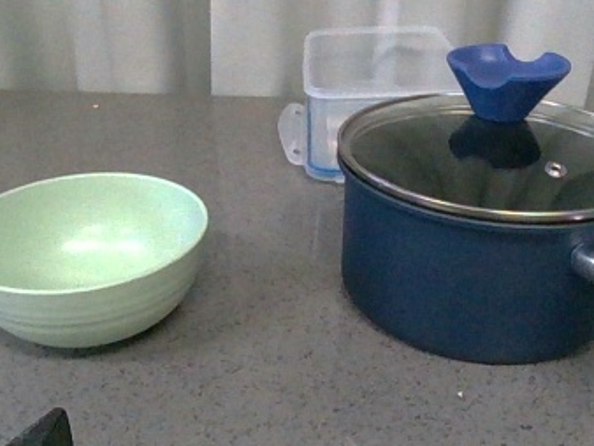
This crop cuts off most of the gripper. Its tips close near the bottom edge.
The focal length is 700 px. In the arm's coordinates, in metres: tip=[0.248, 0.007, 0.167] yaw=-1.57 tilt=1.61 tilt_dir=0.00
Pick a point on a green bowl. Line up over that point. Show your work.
Green bowl: pixel (74, 262)
Going straight down, the gripper lands: below the image
Gap right in the image ≈ -0.142 m
Gap up in the image ≈ 0.299 m
Image right, in the arm's axes = (cos(yaw), sin(yaw)) = (cos(-1.57), sin(-1.57)) = (0.001, -1.000)
Image up, in the arm's axes = (-sin(yaw), cos(yaw)) = (1.000, 0.001)
Move = gap right × image right + gap up × image up = -0.142 × (0.001, -1.000) + 0.299 × (1.000, 0.001) = (0.299, 0.142) m
Target = tip + move = (0.248, 0.007) + (0.299, 0.142) = (0.547, 0.149) m
Length of the move = √(0.299² + 0.142²) = 0.331 m
Lined up before the move (within 0.02 m)? 0.331 ≥ 0.02, so no
